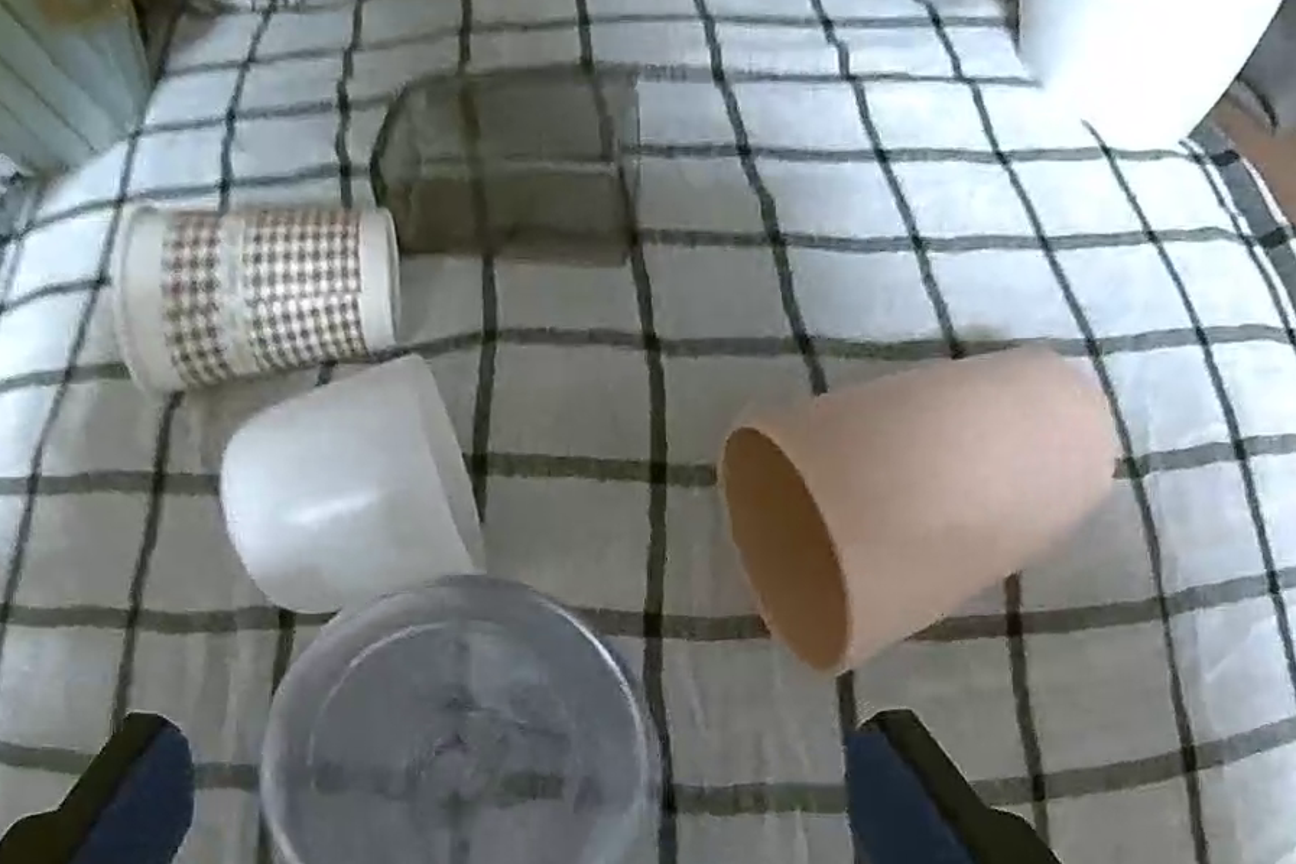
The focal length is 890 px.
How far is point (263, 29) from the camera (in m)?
0.458
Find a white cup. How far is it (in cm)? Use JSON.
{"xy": [354, 481], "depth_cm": 23.7}
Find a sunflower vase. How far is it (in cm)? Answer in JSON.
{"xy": [29, 48], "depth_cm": 34.8}
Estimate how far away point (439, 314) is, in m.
0.338
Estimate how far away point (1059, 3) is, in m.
0.319
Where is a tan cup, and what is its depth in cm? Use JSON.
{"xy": [918, 503], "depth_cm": 20.6}
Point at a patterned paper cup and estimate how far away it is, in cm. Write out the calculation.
Location: (260, 301)
Edges: (251, 208), (257, 379)
Apparent size = √((257 − 251)² + (379 − 208)²) = 171 px
Real size ≈ 6.1 cm
Depth = focal length × real size ÷ apparent size = 890 × 6.1 ÷ 171 = 31.7 cm
